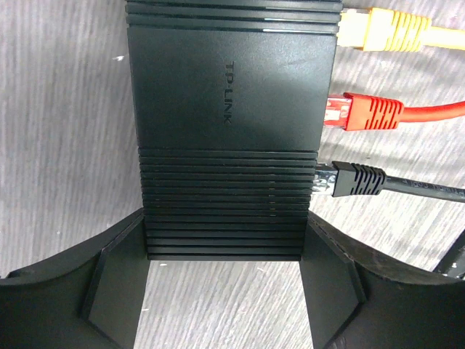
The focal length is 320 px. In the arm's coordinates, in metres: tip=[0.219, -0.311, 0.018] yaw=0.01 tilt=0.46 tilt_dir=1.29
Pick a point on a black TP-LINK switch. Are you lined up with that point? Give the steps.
Black TP-LINK switch: pixel (229, 109)
Spot straight below the gripper: (221, 213)
Error right in the image ~ 0.000 m
Error up in the image ~ 0.055 m
Image right, in the arm's axes = (cos(yaw), sin(yaw)) = (cos(0.01), sin(0.01)) = (1.000, 0.010)
Image up, in the arm's axes = (-sin(yaw), cos(yaw)) = (-0.010, 1.000)
Move = error right * image right + error up * image up = 0.000 * (1.000, 0.010) + 0.055 * (-0.010, 1.000) = (-0.001, 0.055) m
Target = tip + move = (0.219, -0.311) + (-0.001, 0.055) = (0.218, -0.256) m
Distance to move = sqrt((-0.001)**2 + 0.055**2) = 0.055 m
Lined up (within 0.02 m)? 0.055 >= 0.02, so no
